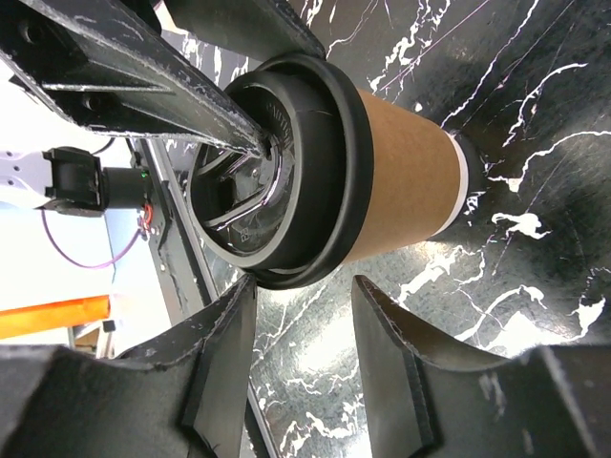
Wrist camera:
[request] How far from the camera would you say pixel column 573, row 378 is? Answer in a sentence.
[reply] As far as I can tell, pixel column 573, row 378 is 3.2cm from the camera.
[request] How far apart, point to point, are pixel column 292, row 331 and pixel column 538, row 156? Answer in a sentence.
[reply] distance from pixel column 292, row 331 to pixel column 538, row 156 is roughly 21.5cm
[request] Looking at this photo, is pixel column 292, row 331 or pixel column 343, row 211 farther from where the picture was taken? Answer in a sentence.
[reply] Ranking pixel column 292, row 331 and pixel column 343, row 211 by depth, the farther comes out as pixel column 292, row 331.
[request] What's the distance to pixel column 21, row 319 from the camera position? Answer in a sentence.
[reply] From where the picture was taken, pixel column 21, row 319 is about 84.3cm away.
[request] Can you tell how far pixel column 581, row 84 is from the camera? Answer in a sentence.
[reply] Looking through the camera, pixel column 581, row 84 is about 14.2cm away.
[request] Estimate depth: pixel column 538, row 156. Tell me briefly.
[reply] The depth of pixel column 538, row 156 is 15.5cm.
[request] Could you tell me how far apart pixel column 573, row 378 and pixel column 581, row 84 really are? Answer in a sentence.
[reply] Measured in 3D, the distance from pixel column 573, row 378 to pixel column 581, row 84 is 15.4cm.
